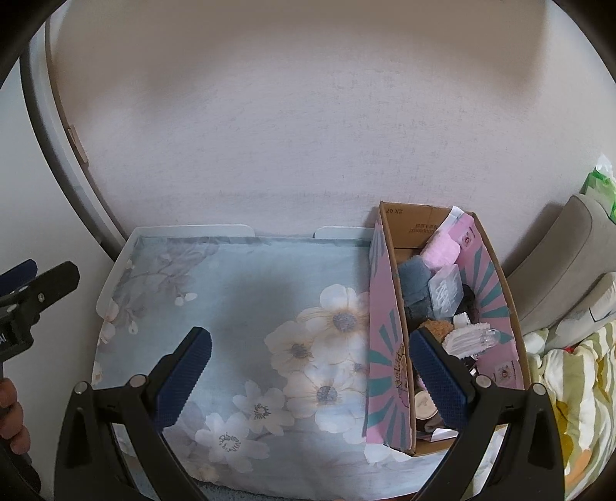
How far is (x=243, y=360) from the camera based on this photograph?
0.288m

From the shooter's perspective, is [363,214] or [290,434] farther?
[363,214]

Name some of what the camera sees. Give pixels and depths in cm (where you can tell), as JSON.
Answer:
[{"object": "brown puff", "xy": [437, 328], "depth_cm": 23.1}, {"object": "grey cloth", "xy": [414, 278], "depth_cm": 27.7}, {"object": "white brush", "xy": [470, 341], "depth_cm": 22.1}, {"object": "striped yellow-green blanket", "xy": [578, 405]}, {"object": "clear plastic case", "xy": [447, 289]}, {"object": "green pack", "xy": [601, 185]}]

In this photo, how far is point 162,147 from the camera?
0.271 meters

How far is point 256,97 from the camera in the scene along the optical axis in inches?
8.67

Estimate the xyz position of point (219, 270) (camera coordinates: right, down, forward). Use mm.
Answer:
(-149, 13, 375)

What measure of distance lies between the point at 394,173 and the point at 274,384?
12.40 inches

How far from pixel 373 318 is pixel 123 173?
1.553 feet

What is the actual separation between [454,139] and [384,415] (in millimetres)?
336

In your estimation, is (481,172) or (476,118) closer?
(476,118)

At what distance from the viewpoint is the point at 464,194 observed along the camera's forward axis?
11.50 inches

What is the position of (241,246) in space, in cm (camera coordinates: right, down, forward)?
(-11.9, -2.8, 40.6)

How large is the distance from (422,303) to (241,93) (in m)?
0.339

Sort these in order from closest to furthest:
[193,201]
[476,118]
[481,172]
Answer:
[476,118] → [481,172] → [193,201]

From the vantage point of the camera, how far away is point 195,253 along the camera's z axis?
0.396m

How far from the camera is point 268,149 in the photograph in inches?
10.85

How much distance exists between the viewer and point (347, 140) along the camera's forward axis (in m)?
0.258

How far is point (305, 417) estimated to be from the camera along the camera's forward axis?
0.243 meters
